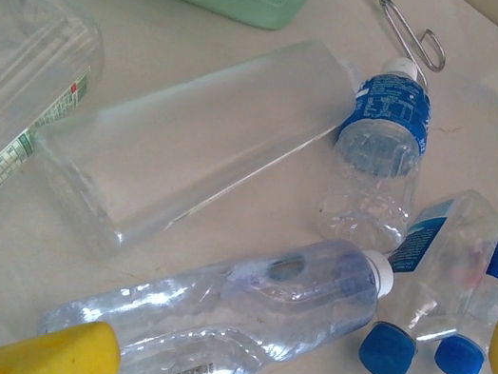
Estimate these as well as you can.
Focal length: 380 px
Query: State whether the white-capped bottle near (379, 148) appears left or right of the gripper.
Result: Right
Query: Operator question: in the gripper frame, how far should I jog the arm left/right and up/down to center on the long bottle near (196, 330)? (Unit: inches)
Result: Left by 1.7 in, down by 1.6 in
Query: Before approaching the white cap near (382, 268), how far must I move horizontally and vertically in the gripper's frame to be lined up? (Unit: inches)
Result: Right by 2.0 in, down by 2.6 in
